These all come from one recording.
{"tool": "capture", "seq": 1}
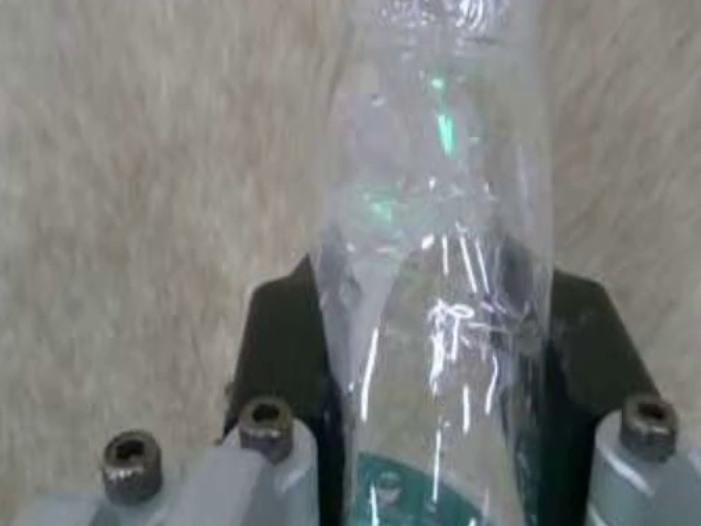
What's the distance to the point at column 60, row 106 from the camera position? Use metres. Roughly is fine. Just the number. 0.27
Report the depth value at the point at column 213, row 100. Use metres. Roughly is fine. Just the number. 0.25
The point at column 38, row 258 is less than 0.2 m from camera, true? no
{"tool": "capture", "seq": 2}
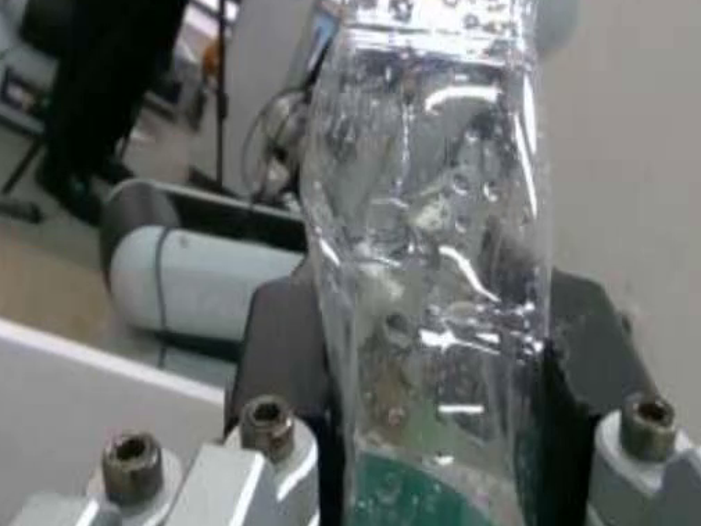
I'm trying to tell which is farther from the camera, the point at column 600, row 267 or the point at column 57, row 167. point at column 57, row 167
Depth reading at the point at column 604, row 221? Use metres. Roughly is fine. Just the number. 1.90
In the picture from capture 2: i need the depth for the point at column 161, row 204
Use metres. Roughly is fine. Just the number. 1.26
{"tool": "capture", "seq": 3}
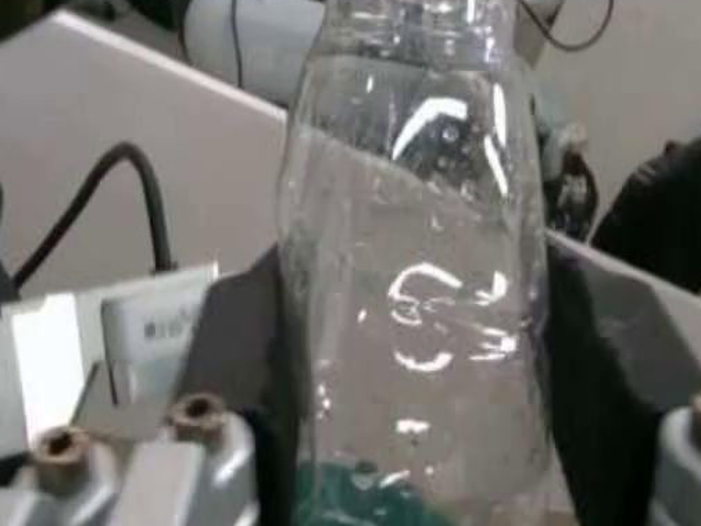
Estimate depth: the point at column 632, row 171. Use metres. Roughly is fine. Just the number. 1.83
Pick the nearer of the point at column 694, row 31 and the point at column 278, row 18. point at column 278, row 18
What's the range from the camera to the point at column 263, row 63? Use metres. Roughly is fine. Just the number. 1.14
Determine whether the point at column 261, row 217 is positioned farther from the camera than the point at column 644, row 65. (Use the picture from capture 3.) no
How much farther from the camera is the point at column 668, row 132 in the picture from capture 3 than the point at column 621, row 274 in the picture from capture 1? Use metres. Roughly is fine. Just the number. 1.55
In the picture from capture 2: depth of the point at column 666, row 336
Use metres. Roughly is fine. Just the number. 1.67
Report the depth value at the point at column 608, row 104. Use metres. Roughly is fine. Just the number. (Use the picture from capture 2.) 1.98
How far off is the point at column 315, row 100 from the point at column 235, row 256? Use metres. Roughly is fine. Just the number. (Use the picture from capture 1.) 0.05
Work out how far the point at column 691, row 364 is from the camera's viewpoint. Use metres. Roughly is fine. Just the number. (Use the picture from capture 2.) 1.59
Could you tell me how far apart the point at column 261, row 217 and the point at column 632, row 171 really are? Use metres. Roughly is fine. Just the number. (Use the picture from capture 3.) 1.32
